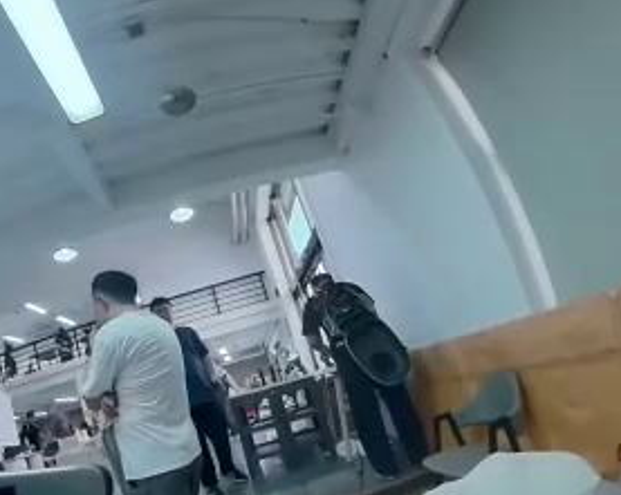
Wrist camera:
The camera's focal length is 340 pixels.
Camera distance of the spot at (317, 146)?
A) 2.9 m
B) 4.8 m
A)
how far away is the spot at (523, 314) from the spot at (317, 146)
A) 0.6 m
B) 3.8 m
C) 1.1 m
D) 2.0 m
D)
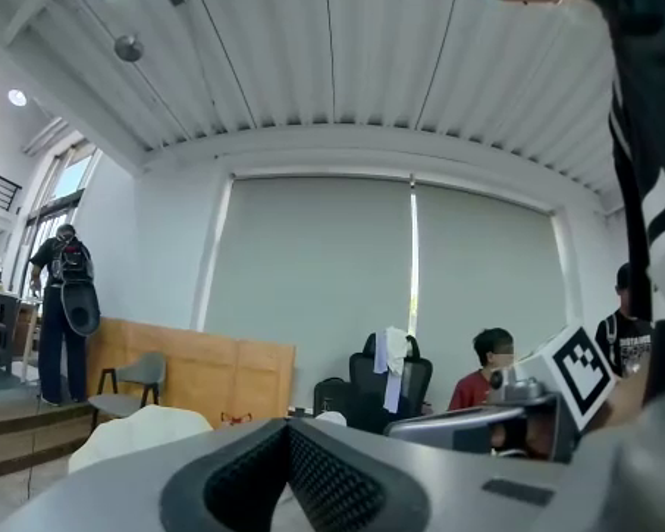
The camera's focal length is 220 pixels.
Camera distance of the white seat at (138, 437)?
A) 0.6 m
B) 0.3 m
A)
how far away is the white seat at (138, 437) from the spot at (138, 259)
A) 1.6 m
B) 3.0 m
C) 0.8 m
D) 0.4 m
A)
